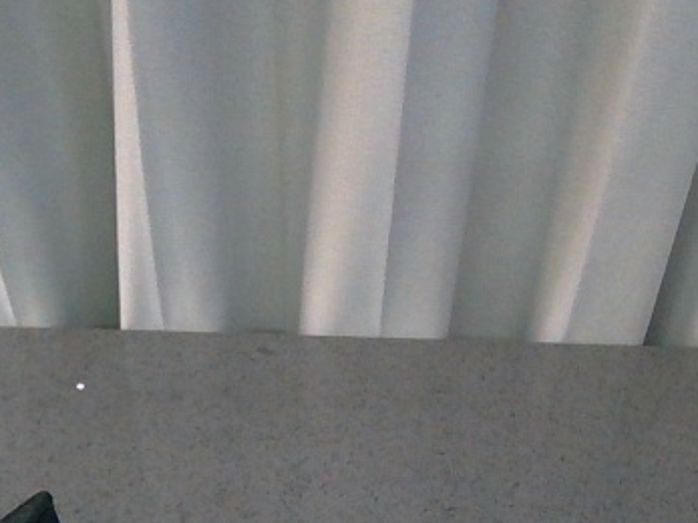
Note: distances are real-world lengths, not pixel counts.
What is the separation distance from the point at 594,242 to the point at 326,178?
20.4cm

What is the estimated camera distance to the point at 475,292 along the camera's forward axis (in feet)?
2.169

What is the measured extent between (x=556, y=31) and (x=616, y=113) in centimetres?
6.9

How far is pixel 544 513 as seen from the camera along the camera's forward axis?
1.554 ft

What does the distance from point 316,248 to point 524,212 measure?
16.2cm

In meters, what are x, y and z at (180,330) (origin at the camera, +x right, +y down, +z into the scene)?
(-0.137, 0.057, 0.646)

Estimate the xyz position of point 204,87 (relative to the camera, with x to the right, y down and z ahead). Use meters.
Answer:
(-0.099, -0.117, 0.558)

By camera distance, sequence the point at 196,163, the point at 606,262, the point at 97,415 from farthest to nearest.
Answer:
the point at 606,262 → the point at 196,163 → the point at 97,415

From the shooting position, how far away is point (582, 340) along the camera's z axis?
2.170 ft

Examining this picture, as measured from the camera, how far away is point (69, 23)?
558 millimetres

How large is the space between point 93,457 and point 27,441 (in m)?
0.050

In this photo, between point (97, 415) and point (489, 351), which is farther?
point (489, 351)

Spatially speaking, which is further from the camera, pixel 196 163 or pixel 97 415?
pixel 196 163

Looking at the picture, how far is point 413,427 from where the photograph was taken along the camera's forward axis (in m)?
0.547

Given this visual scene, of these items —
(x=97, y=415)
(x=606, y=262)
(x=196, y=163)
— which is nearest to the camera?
(x=97, y=415)

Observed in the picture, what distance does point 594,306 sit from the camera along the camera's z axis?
2.109 ft

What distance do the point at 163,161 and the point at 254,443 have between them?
20.6 cm

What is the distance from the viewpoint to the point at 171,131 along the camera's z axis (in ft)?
1.831

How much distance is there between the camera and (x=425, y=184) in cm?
58.7

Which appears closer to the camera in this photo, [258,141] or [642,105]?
[642,105]

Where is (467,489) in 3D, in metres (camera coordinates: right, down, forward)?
(0.074, 0.142, 0.490)

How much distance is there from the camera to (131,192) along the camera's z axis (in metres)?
0.576
